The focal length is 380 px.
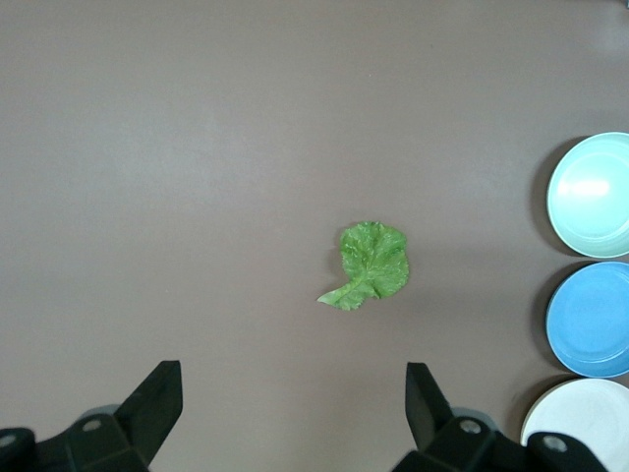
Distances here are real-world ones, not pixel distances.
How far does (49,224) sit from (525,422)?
33.64 inches

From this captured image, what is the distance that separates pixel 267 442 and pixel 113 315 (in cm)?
33.8

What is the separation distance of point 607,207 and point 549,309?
19.1cm

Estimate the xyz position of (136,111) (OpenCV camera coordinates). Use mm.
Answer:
(-282, -200, 588)

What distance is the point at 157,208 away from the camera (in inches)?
23.81

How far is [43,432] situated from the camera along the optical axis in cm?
63.8

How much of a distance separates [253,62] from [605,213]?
618 millimetres

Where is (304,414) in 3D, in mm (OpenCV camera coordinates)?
(-23, 298, 649)

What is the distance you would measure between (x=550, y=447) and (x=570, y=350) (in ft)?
2.216

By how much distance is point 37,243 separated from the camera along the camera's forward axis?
1.984 ft

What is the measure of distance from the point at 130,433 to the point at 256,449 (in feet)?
2.040

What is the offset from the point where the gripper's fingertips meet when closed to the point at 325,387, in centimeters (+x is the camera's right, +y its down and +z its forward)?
(2.4, 18.8, 48.1)

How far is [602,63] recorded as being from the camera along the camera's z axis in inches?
23.77

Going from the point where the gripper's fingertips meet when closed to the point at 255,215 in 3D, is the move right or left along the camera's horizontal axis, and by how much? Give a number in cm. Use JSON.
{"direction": "left", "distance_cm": 9.0}

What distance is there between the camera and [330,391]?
0.647 m

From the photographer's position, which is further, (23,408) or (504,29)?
(23,408)

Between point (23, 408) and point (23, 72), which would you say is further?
point (23, 408)

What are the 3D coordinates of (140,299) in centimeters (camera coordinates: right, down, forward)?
(-29.0, 9.7, 61.9)

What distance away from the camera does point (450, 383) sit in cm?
65.2

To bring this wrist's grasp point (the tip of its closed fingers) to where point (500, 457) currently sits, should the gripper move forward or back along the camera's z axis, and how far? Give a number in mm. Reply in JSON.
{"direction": "back", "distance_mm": 66}

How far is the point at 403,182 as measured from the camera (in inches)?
24.16

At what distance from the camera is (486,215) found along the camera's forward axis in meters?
0.624

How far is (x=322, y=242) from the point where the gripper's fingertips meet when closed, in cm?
45.9

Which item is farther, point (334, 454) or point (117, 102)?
point (334, 454)

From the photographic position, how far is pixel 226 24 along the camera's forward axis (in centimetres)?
57.9
